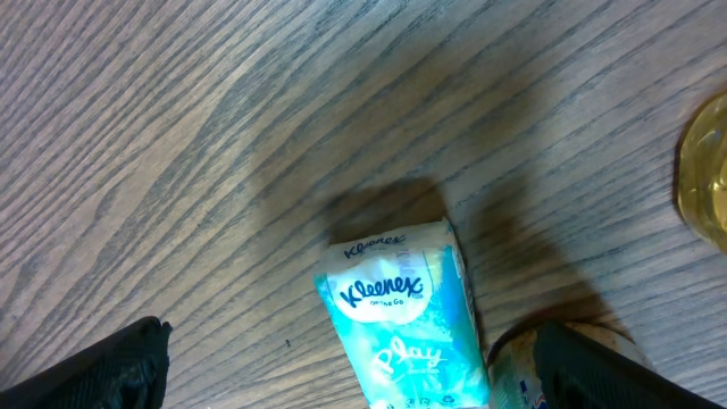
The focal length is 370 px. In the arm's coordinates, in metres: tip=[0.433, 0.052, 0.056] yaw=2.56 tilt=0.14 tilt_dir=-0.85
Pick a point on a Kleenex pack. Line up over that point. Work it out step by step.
Kleenex pack: at (390, 280)
Going straight down, the gripper lands at: (374, 262)
Gap right in the image ≈ 0.006 m
Gap up in the image ≈ -0.006 m
Image right, in the arm's axes = (cos(yaw), sin(yaw)) = (cos(2.56), sin(2.56)) = (-0.836, 0.549)
Image up, in the arm's axes = (-sin(yaw), cos(yaw)) = (-0.549, -0.836)
Move = gap right × image right + gap up × image up = 0.006 × (-0.836, 0.549) + (-0.006) × (-0.549, -0.836) = (-0.002, 0.008) m
Target = tip + move = (0.433, 0.052) + (-0.002, 0.008) = (0.431, 0.060) m
Distance to move = √((-0.002)² + 0.008²) = 0.008 m
Lined up before the move (within 0.02 m)? 0.008 < 0.02, so yes
